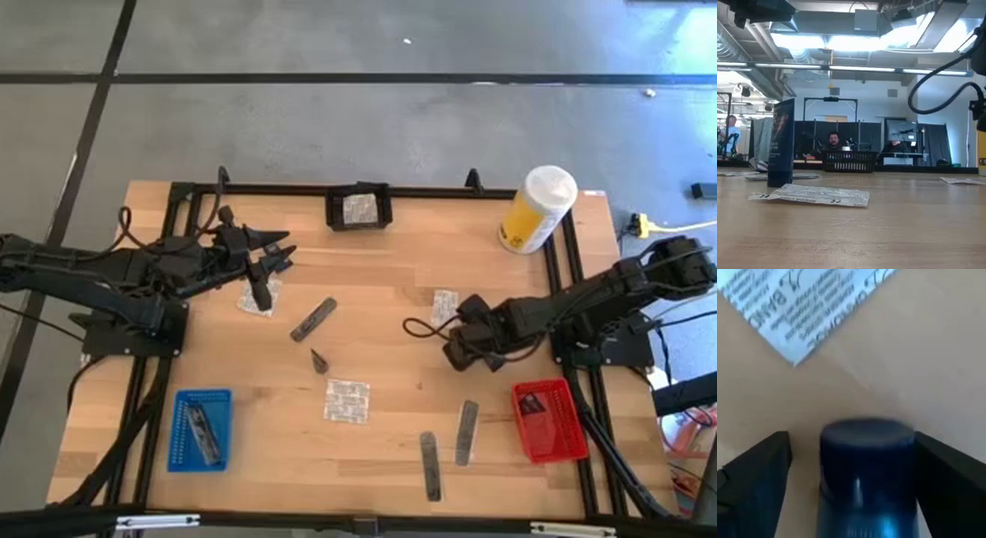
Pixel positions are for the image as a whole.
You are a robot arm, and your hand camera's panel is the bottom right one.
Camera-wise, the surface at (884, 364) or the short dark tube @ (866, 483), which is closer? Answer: The short dark tube @ (866, 483) sits closer.
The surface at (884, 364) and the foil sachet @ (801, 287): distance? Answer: Approximately 40 mm.
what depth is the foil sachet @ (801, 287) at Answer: Depth: 104 mm.
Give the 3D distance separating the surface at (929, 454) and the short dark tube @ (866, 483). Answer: Approximately 21 mm.
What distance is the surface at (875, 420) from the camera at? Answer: It's 111 mm away.
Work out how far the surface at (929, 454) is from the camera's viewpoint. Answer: 92 mm.
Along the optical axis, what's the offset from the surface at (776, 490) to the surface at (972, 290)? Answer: The gap is 26 mm.
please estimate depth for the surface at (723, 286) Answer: It's roughly 100 mm from the lens.
